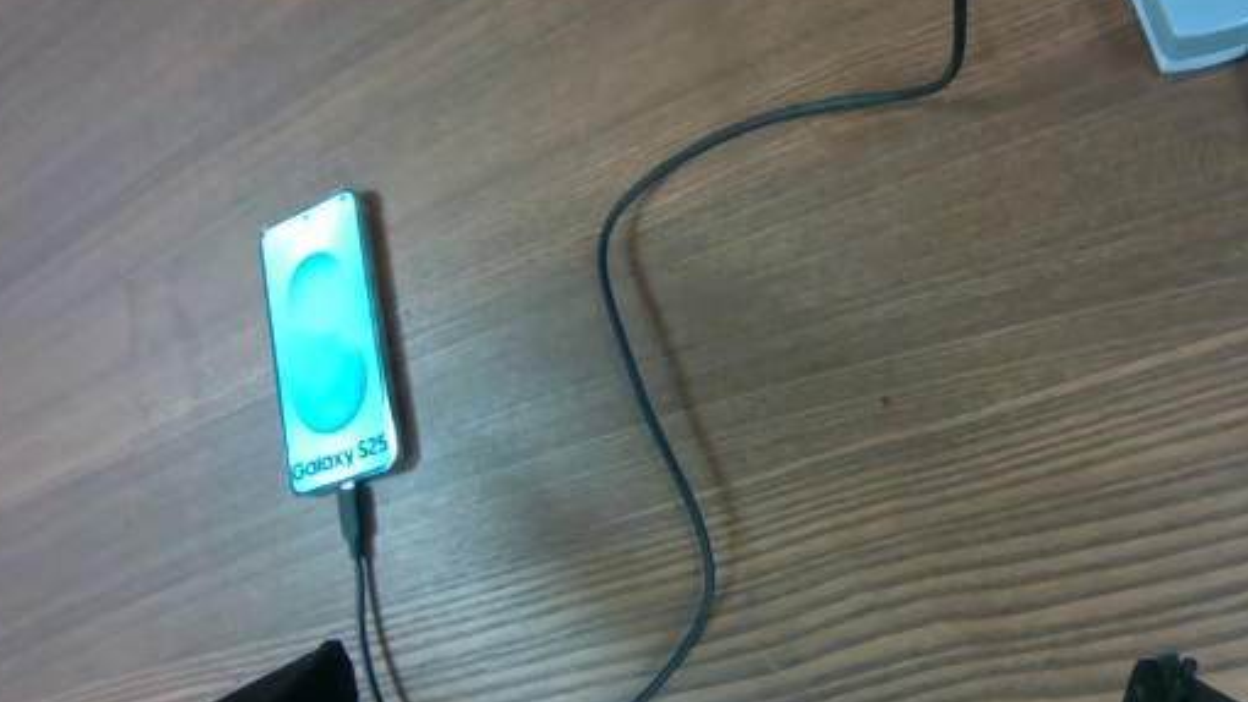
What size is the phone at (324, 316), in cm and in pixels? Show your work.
Real span ≈ 14.4 cm
Endpoints: (309, 208), (347, 480)
Apparent span = √((347 − 309)² + (480 − 208)²) = 275 px
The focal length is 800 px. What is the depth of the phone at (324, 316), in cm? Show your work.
Distance = focal length × real span ÷ apparent span = 800 × 14.4 ÷ 275 = 41.9 cm
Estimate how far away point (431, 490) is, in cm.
37.3
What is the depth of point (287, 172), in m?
0.430
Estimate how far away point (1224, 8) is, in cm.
26.1
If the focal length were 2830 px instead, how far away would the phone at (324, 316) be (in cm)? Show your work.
Distance = focal length × real span ÷ apparent span = 2830 × 14.4 ÷ 275 = 148.2 cm
